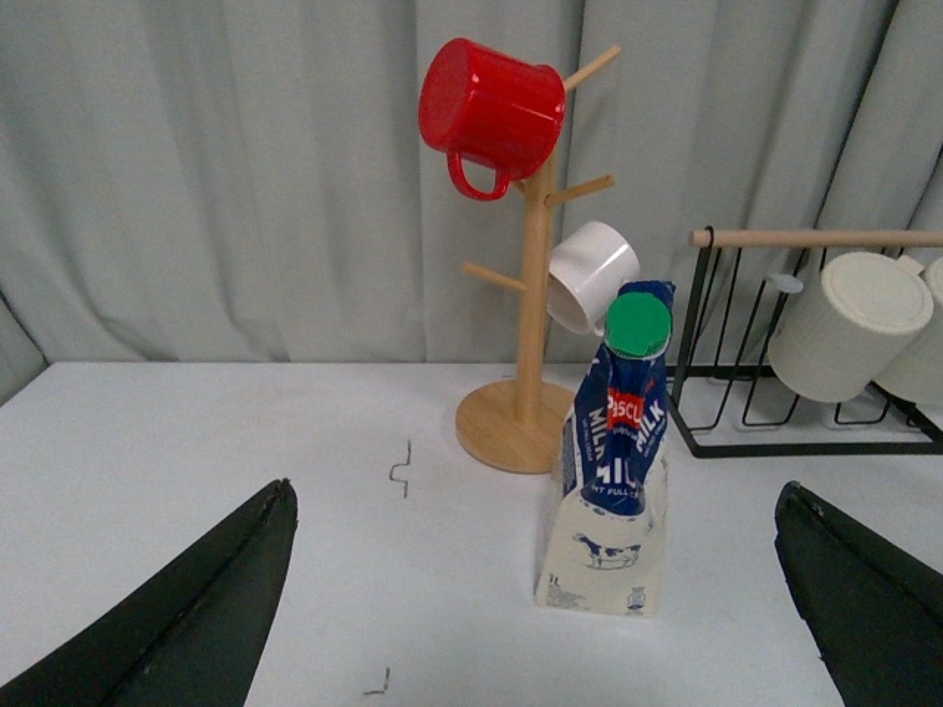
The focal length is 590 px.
With a barrier placed midway between the green cap at pixel 640,317 and the cup at pixel 492,106, which side of it in the image, right or left, would the arm reach to grab the green cap at pixel 640,317?
(A) left
(B) right
Answer: (B) right
A scanner reads this picture one horizontal line at a time, beginning with the bottom line. Which of the cup at pixel 492,106 or the green cap at pixel 640,317 does it reach first?
(A) the green cap
(B) the cup
Answer: (A) the green cap
Which direction, right or left, should a viewer glance to move from the cup at pixel 492,106 over to the green cap at pixel 640,317 in this picture?
(A) left
(B) right
Answer: (B) right
Would a sleeve tailored to the cup at pixel 492,106 be too loose on the green cap at pixel 640,317?
(A) no
(B) yes
Answer: (B) yes
